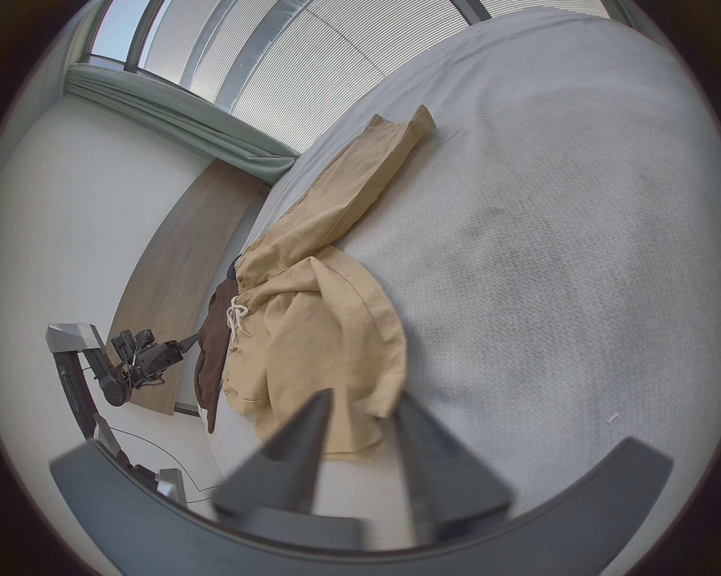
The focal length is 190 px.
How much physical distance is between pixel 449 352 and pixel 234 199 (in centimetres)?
139.8

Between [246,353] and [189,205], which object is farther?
[189,205]

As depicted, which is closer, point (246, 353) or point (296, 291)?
point (296, 291)

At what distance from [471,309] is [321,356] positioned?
0.11 m

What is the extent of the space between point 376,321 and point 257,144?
138.6 centimetres

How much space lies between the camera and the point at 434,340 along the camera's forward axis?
0.09 m

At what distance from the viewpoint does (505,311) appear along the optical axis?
70 mm

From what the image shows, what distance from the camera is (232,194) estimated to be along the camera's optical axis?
40.75 inches

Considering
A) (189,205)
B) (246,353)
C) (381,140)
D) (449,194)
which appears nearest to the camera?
(449,194)

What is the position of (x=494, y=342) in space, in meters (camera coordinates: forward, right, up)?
(0.069, 0.057, -0.023)

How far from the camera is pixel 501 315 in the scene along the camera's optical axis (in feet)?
0.23

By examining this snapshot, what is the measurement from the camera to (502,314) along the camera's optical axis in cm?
7.1

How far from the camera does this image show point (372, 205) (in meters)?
0.18

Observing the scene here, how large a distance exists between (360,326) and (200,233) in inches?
47.04

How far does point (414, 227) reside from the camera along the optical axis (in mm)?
129

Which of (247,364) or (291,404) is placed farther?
(247,364)

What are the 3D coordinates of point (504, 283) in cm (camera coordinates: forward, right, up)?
(7.4, 6.5, 0.2)

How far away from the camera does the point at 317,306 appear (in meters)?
0.17

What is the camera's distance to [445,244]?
106mm

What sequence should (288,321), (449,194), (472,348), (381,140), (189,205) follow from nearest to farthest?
(472,348) → (449,194) → (288,321) → (381,140) → (189,205)

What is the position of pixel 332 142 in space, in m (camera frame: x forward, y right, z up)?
(0.509, -0.080, 0.445)

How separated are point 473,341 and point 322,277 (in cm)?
10.8

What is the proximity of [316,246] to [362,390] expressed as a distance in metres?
0.16
